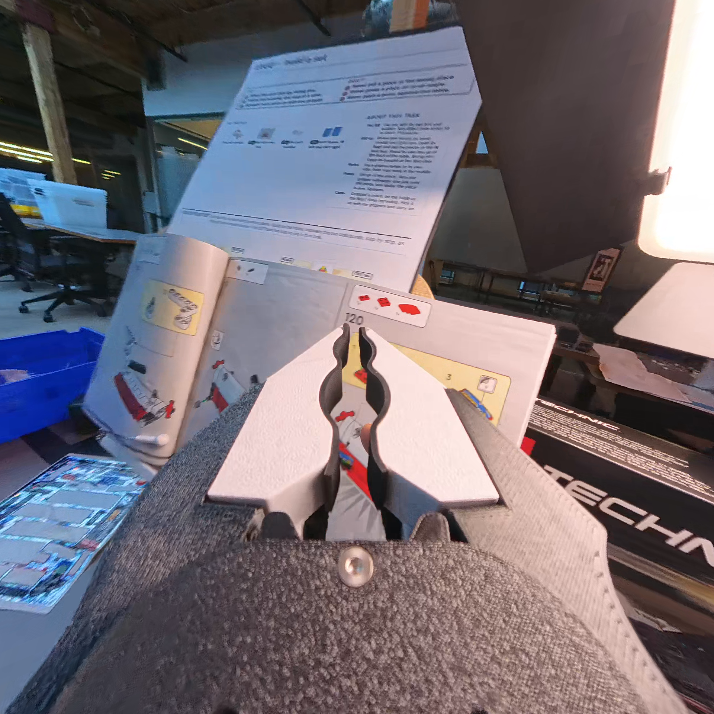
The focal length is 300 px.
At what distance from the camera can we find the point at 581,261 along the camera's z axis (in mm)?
2478

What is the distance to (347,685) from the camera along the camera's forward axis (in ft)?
0.126

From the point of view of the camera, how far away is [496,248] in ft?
11.798

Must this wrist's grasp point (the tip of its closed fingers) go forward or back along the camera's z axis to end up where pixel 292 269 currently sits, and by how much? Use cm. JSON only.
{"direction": "forward", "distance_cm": 8.0}

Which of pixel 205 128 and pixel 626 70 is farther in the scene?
pixel 205 128

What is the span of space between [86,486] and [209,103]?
564.0 centimetres

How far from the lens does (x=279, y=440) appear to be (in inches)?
3.02

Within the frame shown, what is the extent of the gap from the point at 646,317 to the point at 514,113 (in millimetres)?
161

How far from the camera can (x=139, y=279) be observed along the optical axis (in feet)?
0.900

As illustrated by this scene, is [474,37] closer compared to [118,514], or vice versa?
[474,37]

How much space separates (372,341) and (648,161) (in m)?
0.194

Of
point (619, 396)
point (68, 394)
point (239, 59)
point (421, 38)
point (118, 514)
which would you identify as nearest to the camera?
point (421, 38)

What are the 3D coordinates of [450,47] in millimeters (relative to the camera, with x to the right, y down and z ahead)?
(79, -261, 252)

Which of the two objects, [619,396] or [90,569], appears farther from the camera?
[619,396]

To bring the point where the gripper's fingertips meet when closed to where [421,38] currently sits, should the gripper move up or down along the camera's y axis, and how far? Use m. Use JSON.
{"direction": "up", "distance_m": 0.269}

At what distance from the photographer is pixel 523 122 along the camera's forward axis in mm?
161

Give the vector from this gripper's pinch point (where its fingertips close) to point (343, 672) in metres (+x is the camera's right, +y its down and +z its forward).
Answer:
(-0.002, 0.056, -0.113)

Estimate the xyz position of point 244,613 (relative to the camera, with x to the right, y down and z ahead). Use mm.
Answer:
(-17, 38, 44)

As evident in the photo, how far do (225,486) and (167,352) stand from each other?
225 mm

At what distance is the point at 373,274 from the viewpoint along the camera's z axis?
8.61 inches

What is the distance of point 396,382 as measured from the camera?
0.323 feet

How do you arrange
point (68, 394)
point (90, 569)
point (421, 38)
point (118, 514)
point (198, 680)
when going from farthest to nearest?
point (68, 394)
point (118, 514)
point (90, 569)
point (421, 38)
point (198, 680)

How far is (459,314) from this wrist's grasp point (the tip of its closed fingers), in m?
0.077

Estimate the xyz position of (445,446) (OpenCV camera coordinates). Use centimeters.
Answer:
(2.2, 2.3, 7.6)

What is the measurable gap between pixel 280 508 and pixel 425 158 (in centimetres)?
25.9

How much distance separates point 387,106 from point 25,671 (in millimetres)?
568

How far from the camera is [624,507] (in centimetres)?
18.5
